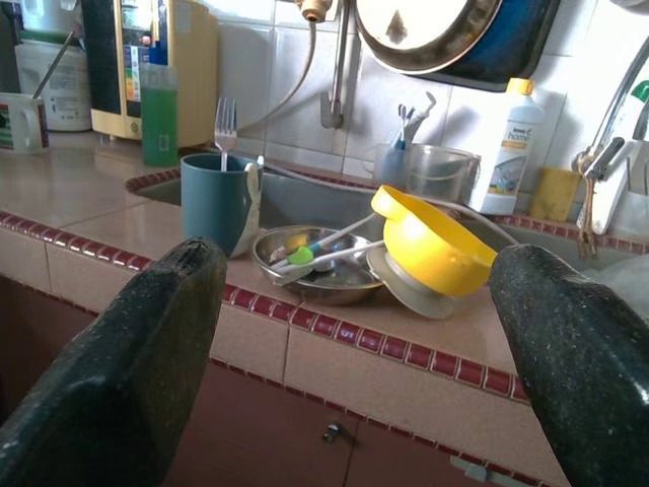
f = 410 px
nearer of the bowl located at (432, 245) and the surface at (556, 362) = the surface at (556, 362)
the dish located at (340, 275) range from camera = 401 mm
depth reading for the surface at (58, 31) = 843 mm
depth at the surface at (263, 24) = 847 mm
